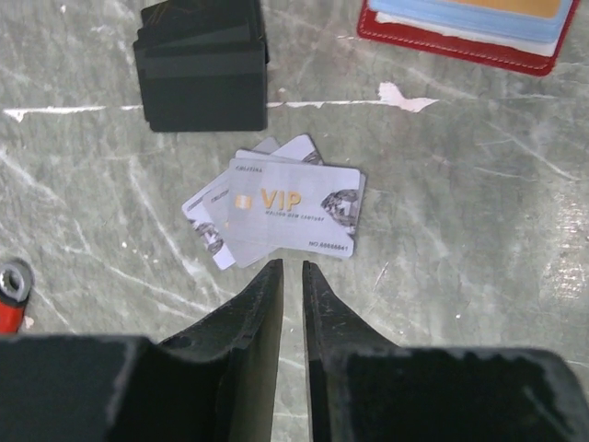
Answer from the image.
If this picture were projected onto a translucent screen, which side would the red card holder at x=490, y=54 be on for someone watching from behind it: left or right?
left
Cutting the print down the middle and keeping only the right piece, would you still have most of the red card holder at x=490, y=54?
yes
